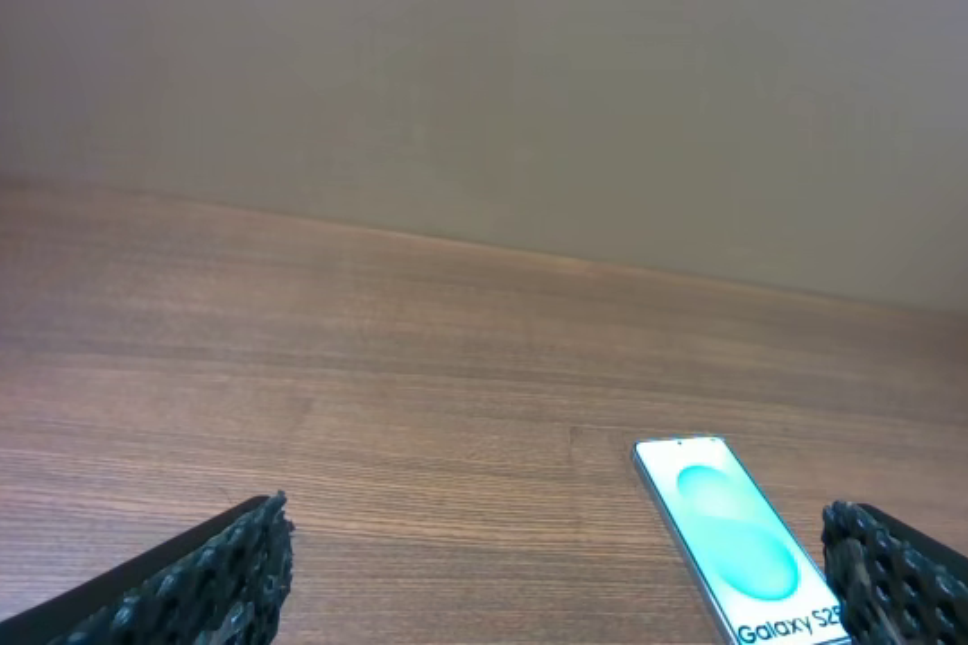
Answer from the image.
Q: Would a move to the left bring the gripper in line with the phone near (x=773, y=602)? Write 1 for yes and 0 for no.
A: 0
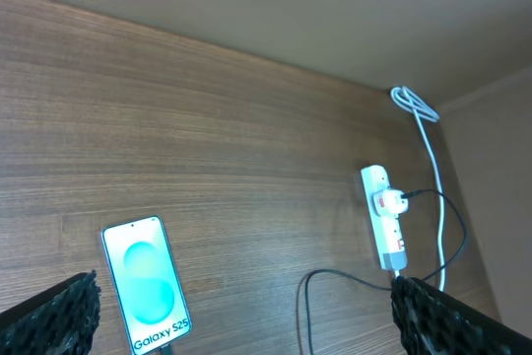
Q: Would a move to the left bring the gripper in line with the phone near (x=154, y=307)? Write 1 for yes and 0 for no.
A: 1
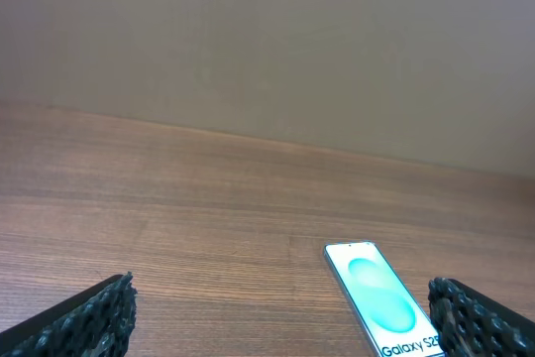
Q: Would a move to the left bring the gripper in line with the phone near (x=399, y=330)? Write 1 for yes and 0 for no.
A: 0
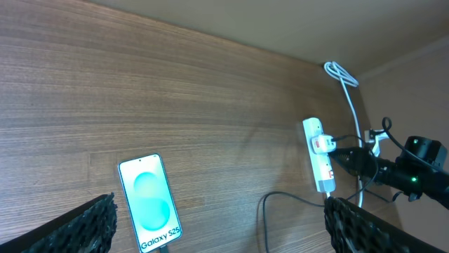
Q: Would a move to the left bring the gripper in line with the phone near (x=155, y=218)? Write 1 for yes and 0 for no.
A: 1
